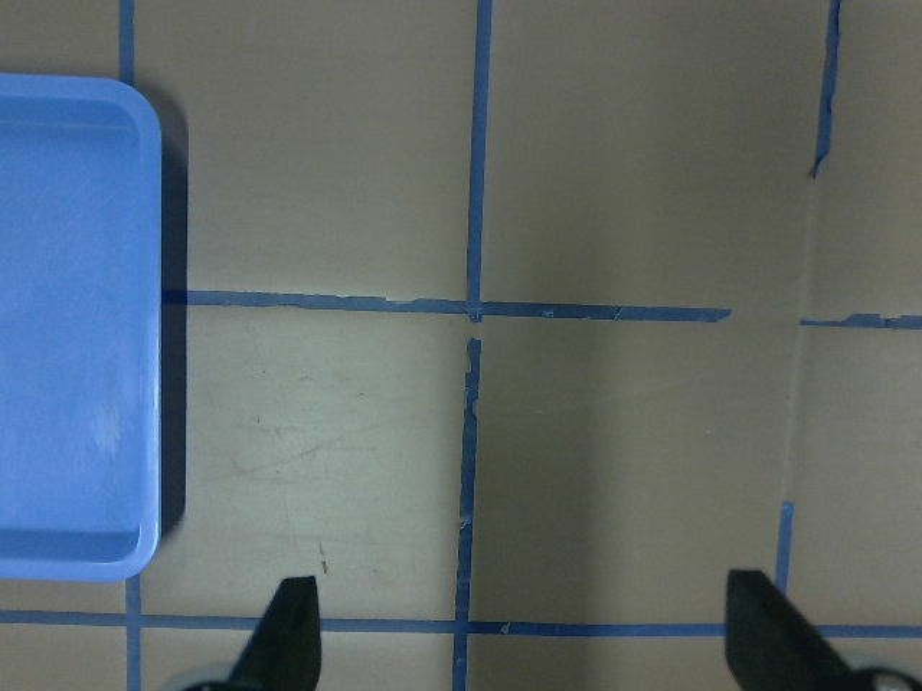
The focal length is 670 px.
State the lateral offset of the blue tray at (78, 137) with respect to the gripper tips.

For the blue tray: 275 mm left.

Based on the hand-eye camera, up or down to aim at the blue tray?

The answer is up.

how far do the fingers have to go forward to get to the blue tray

I'd say 308 mm.

